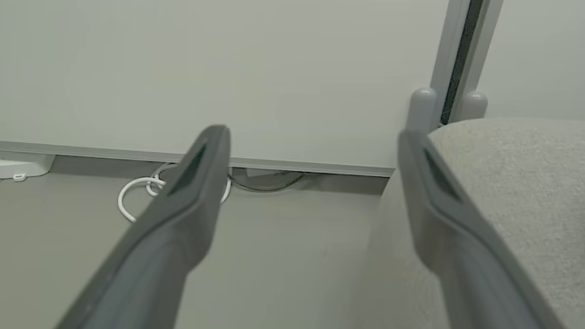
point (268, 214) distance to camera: 773 mm
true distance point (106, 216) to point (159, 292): 753 mm
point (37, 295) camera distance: 633 mm
